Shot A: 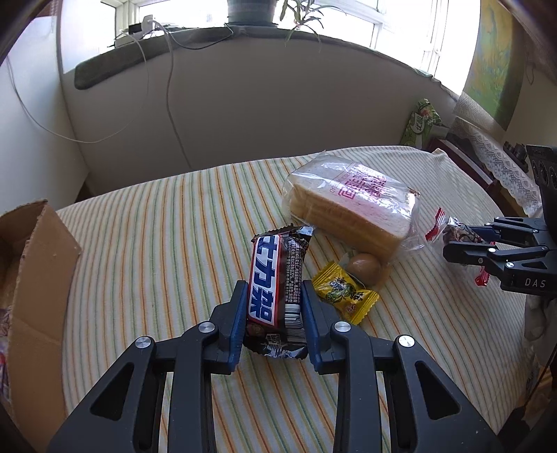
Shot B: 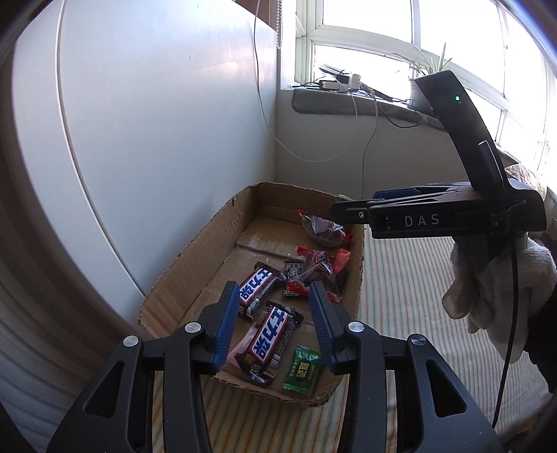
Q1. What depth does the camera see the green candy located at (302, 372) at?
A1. 161 mm.

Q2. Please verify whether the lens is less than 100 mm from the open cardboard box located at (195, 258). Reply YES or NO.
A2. NO.

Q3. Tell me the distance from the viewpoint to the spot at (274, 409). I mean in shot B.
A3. 141 mm.

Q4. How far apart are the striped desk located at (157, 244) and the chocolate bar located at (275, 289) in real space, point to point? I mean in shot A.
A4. 111 mm.

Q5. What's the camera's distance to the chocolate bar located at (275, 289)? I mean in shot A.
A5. 107 mm.

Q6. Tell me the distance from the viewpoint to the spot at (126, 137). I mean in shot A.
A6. 417 mm.

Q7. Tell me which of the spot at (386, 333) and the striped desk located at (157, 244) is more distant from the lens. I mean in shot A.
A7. The striped desk located at (157, 244).

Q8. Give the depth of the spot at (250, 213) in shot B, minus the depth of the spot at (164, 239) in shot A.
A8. 169 mm.

